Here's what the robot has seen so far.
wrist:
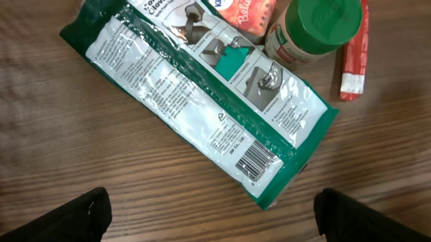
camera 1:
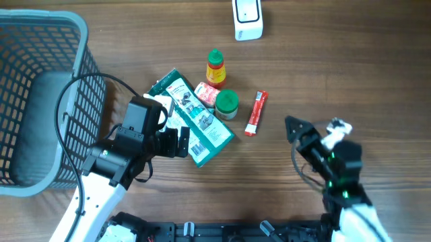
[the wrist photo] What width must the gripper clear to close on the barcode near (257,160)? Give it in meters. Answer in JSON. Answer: {"answer_m": 0.036}
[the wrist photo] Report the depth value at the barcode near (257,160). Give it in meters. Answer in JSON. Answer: {"answer_m": 0.231}
